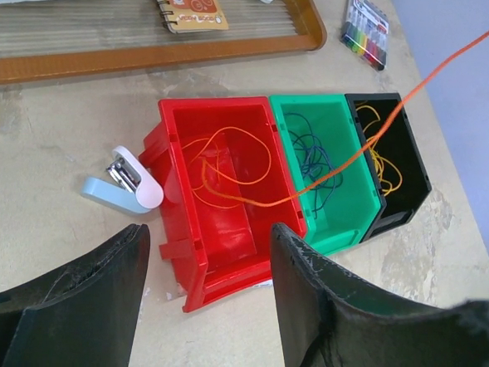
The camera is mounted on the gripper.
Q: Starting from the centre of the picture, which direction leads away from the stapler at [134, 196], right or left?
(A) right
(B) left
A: (A) right
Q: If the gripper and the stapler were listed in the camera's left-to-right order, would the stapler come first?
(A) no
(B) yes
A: (B) yes
